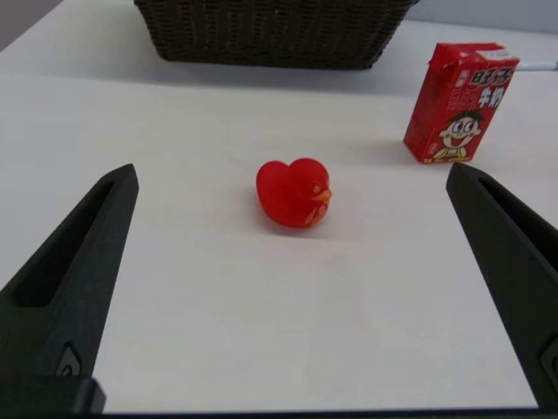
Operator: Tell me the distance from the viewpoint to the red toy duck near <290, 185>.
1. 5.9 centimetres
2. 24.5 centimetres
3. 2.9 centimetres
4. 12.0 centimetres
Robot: 2
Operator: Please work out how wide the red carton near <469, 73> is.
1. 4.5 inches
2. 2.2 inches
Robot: 2
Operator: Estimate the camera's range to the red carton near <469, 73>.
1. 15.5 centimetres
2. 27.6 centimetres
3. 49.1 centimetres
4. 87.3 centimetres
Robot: 2
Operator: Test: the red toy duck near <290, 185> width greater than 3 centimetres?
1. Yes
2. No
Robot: 1
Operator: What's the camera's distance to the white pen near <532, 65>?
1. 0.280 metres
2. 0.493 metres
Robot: 2
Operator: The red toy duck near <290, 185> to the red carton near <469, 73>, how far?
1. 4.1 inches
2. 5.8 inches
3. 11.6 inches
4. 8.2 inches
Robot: 2
